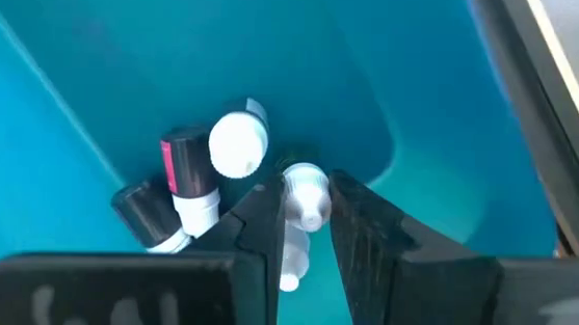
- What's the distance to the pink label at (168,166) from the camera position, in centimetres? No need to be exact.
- 12 cm
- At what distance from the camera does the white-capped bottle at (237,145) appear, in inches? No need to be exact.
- 4 in
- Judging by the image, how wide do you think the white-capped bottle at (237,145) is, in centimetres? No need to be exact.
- 2 cm
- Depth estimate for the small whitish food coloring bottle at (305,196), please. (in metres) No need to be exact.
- 0.10 m
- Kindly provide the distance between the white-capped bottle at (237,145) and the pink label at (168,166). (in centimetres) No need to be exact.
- 3 cm
